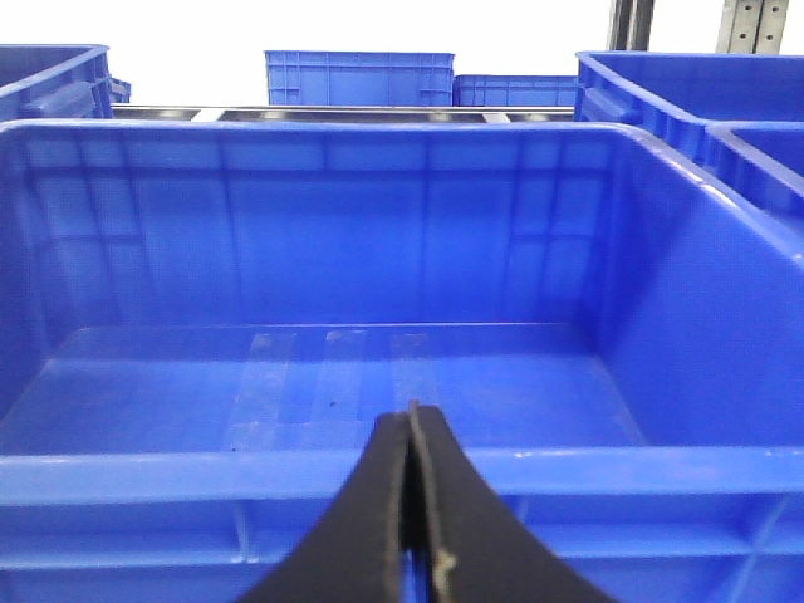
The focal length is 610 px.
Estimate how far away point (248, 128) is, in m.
0.392
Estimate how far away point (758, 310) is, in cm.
26.8
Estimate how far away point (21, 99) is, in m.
0.481
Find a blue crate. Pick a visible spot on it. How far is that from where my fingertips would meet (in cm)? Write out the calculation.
Where the fingertips would meet: pixel (410, 455), depth ≈ 11.7 cm
Blue crate: pixel (303, 78), depth ≈ 108.6 cm
Forward = object depth − fingertip depth = 108.6 − 11.7 = 96.9 cm
Right of the fingertips ≈ -18.3 cm
Down from the fingertips ≈ -40.1 cm
Total distance = √(forward² + right² + down²) = √(96.9² + (-18.3)² + (-40.1)²) = 106.5 cm
